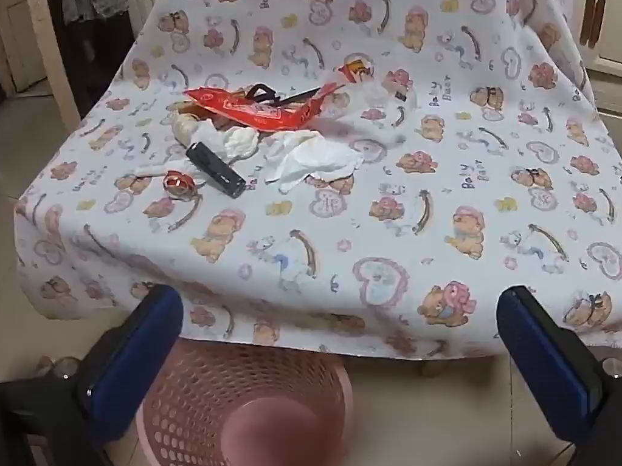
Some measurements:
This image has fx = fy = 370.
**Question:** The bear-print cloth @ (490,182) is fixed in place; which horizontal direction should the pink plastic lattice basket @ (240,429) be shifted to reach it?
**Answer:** right

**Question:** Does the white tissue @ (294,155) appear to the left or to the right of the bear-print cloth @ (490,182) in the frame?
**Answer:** left

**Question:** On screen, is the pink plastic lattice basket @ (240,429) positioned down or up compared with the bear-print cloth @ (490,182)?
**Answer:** down

